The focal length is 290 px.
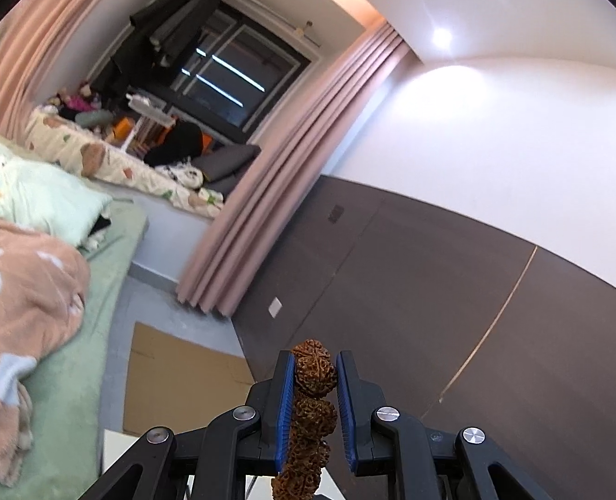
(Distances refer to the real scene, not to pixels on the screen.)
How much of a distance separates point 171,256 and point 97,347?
4.294 ft

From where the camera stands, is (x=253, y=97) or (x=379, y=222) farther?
(x=253, y=97)

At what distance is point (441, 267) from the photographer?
910 mm

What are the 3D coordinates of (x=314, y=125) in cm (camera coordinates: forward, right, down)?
(160.8, 3.3, -75.8)

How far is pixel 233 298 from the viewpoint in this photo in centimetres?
179.0

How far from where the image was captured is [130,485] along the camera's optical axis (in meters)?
0.042

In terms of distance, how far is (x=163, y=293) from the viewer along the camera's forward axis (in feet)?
5.425

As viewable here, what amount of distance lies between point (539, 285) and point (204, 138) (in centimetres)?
244.0

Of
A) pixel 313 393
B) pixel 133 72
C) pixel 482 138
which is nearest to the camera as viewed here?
pixel 313 393

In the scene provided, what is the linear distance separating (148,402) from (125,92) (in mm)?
2062

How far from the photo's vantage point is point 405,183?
1.265 m

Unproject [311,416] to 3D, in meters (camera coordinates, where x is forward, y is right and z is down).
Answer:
(0.102, 0.001, 0.068)

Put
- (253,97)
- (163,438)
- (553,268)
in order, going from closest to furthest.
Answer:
1. (163,438)
2. (553,268)
3. (253,97)

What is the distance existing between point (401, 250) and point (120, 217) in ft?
3.981

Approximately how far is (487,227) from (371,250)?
514 mm

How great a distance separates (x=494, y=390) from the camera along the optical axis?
0.577 metres

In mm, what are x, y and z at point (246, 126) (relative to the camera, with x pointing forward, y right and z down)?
(2482, -573, -1181)

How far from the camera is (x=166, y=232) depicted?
5.223 feet

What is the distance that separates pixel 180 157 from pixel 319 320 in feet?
4.866

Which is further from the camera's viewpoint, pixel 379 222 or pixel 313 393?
pixel 379 222

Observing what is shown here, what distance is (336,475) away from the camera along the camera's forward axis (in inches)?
30.21

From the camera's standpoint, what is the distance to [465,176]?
101.3cm

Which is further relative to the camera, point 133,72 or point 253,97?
point 253,97
